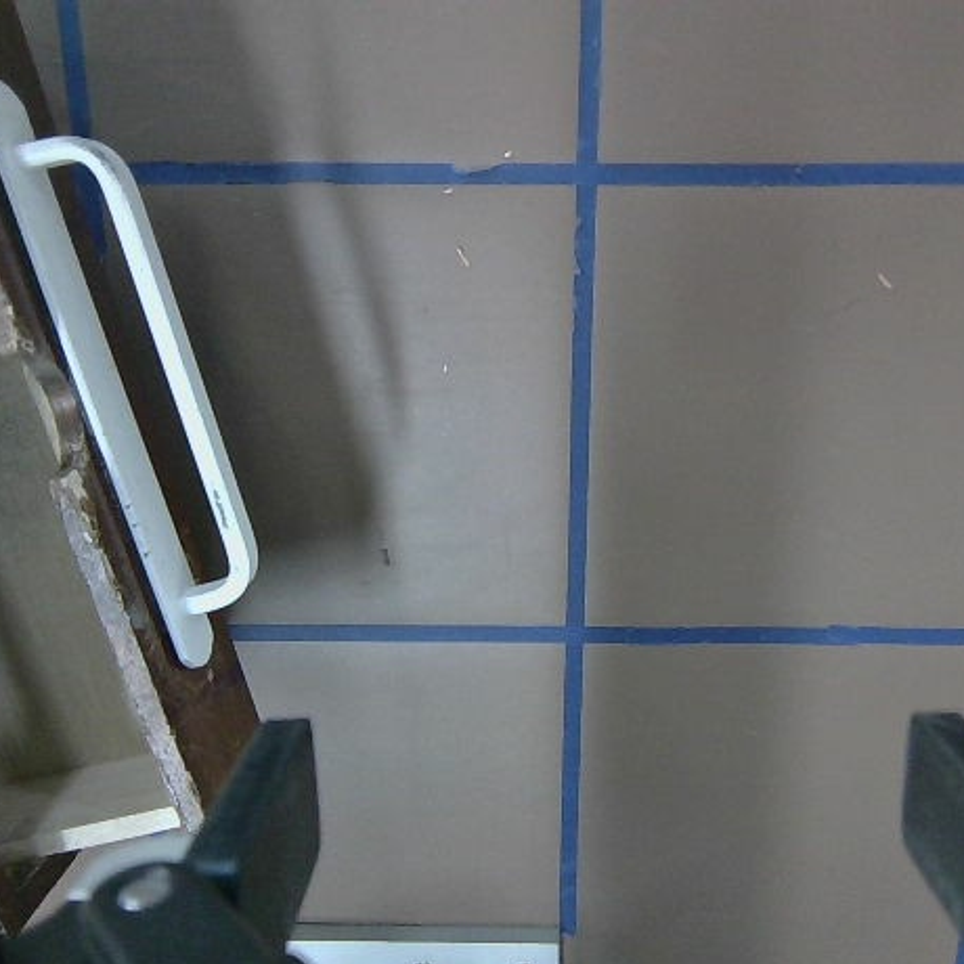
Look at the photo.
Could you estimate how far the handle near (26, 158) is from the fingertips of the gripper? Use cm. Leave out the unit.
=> 27.6
